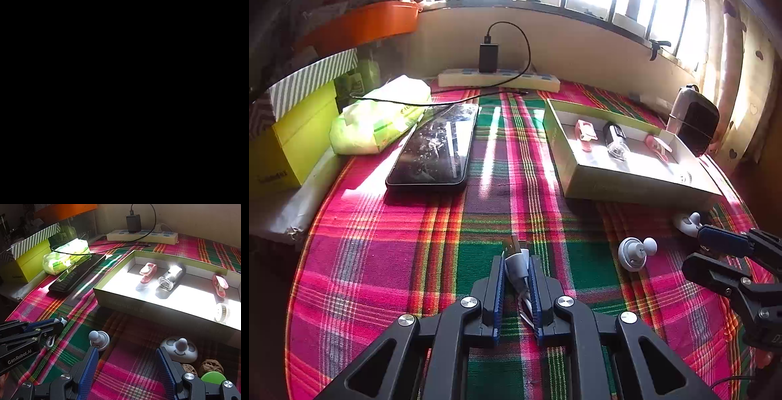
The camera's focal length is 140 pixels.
* **measured depth of the yellow-green box at pixel column 28, row 263:** 35.5 centimeters
* **depth gap the power strip at pixel column 142, row 235 vs the small white roll at pixel column 222, row 311:** 27.3 centimeters
* **pixel column 65, row 215 distance from viewpoint:** 40.6 centimeters
* **pixel column 40, row 331 vs pixel column 221, row 301 nearer:** pixel column 40, row 331
